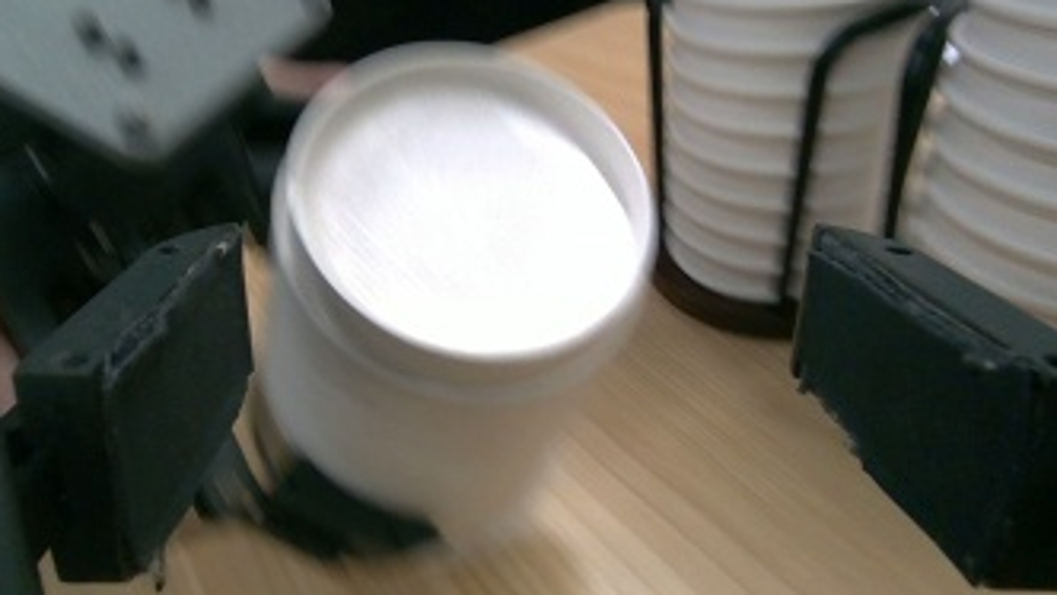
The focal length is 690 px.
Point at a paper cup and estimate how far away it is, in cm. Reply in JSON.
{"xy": [463, 205], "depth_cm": 13.2}
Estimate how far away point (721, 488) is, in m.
0.225
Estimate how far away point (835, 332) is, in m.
0.086
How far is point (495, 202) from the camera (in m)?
0.133
